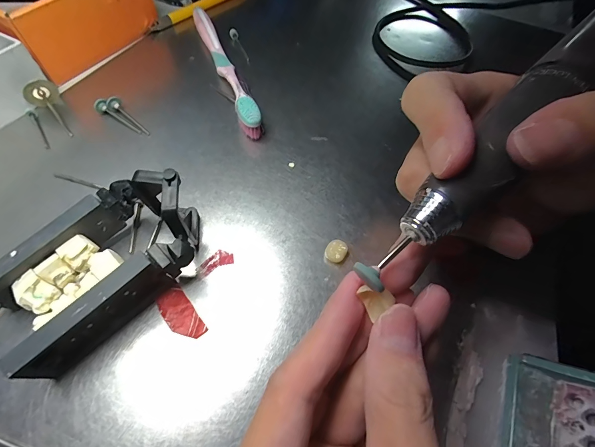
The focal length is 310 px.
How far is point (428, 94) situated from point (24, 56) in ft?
0.88

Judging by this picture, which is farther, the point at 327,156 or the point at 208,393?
the point at 327,156

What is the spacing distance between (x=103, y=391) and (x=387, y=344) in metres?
0.13

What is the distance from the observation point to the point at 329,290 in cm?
16.6

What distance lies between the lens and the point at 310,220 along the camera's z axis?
0.615 feet

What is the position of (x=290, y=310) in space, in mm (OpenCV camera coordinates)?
(-3, 44, 159)

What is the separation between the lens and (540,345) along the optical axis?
0.15 metres

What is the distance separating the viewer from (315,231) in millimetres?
184

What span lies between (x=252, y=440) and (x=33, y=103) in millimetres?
274

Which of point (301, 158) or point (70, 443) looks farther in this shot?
point (301, 158)

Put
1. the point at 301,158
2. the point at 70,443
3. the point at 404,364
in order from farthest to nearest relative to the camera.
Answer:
the point at 301,158
the point at 70,443
the point at 404,364

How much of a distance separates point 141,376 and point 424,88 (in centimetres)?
16.7

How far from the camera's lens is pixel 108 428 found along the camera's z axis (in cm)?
13.1

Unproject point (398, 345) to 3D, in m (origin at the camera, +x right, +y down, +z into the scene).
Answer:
(0.031, 0.037, 0.094)

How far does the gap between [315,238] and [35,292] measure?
136 mm

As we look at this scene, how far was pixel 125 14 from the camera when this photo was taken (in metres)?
0.27

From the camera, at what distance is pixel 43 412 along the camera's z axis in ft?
0.44

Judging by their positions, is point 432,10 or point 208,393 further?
point 432,10

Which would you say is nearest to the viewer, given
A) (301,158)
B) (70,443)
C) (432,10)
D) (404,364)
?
(404,364)

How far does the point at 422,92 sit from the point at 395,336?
8.5cm

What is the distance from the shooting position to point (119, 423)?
0.13m

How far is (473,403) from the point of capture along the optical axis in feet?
0.45

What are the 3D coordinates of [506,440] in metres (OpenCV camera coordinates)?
(0.086, 0.089, 0.128)
